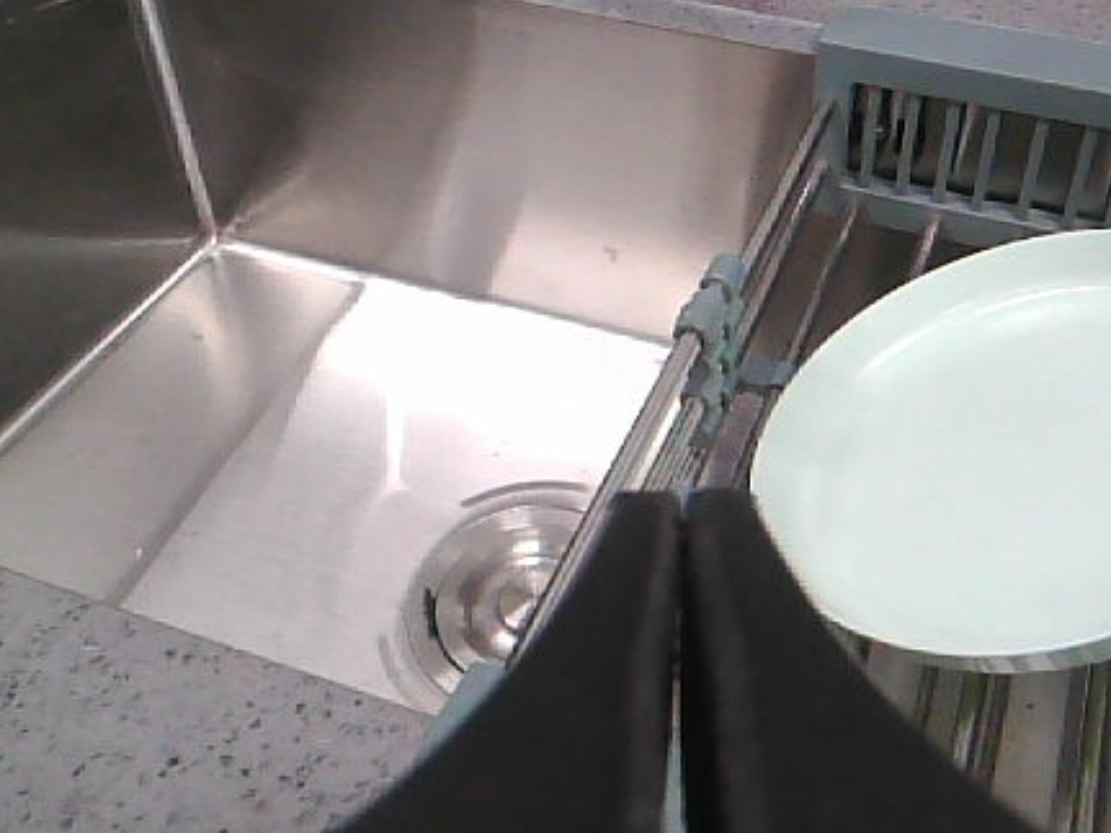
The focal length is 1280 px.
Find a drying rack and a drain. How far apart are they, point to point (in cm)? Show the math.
Drying rack: at (955, 135), depth ≈ 53.5 cm
Drain: at (478, 586), depth ≈ 57.2 cm
Gap across the image ≈ 28.5 cm
Depth gap = 57.2 - 53.5 = 3.7 cm
Distance = √(gap across the image² + depth gap²) = √(28.5² + 3.7²) = 28.7 cm
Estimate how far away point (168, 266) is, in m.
0.72
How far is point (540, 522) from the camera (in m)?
0.60
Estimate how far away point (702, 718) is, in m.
0.09
